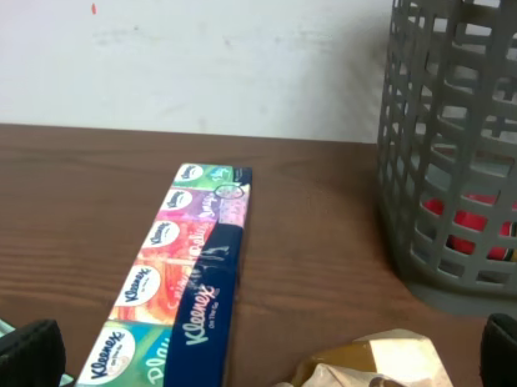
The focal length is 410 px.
horizontal and vertical gripper correction for the long Kleenex pack seen at (150, 378):
5.4 centimetres left, 10.2 centimetres down
the long Kleenex pack seen at (150, 378) range from camera:
20.9 centimetres
